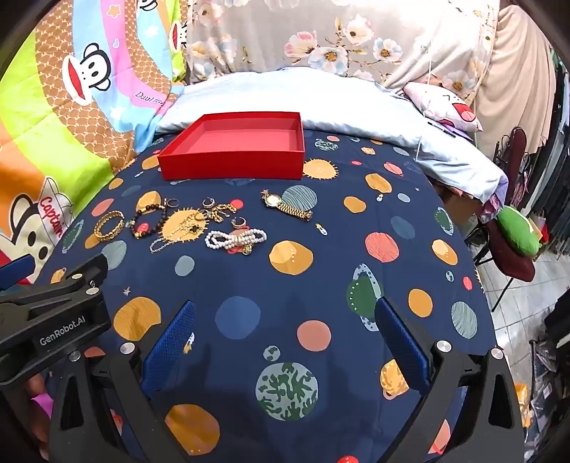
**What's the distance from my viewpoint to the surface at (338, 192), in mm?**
324 millimetres

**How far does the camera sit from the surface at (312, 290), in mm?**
213 millimetres

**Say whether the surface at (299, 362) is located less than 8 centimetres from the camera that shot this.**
nope

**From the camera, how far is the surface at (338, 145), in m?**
0.451 metres

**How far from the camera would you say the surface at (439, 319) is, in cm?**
18.9 centimetres

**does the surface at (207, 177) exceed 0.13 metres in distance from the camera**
yep

